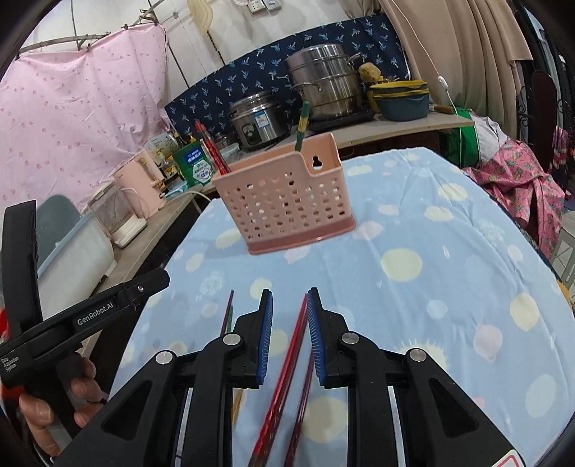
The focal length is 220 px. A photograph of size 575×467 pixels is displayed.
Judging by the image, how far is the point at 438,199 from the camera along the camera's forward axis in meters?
0.316

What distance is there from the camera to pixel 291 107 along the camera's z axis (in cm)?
109.8

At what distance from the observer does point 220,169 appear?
1.096 feet

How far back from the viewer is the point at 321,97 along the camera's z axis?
28.84 inches

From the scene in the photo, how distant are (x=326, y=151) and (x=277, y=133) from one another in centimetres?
73.6

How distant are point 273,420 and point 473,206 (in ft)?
1.320

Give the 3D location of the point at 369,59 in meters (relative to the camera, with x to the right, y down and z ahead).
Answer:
(0.413, -0.936, 0.803)

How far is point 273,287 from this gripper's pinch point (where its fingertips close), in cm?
17.9

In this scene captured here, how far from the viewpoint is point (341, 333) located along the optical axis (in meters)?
0.084

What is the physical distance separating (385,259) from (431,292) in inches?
3.04

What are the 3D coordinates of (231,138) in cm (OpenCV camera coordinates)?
(-32.0, -56.9, 111.6)

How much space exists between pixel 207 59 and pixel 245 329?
60.70 inches

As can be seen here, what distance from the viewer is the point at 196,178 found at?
0.814m

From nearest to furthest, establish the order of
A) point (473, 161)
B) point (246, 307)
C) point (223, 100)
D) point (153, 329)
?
point (246, 307) < point (153, 329) < point (473, 161) < point (223, 100)

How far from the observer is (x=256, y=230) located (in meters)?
0.351

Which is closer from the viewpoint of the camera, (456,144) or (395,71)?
(456,144)

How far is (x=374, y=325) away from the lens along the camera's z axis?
0.688ft

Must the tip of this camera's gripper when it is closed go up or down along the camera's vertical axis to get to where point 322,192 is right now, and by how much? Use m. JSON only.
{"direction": "up", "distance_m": 0.106}

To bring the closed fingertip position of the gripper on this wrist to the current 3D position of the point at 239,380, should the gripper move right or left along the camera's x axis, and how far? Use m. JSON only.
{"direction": "left", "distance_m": 0.018}

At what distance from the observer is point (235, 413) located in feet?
0.583

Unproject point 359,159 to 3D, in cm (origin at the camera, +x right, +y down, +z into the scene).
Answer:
(18.7, -21.8, 54.7)

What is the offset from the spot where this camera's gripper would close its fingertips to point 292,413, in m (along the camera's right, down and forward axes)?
(0.002, 0.127, 0.036)

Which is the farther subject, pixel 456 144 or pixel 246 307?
pixel 456 144

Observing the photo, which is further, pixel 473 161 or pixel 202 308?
pixel 473 161

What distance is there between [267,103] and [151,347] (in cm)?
100.6

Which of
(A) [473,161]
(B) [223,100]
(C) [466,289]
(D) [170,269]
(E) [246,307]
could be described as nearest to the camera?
(C) [466,289]

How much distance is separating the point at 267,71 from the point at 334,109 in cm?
52.4
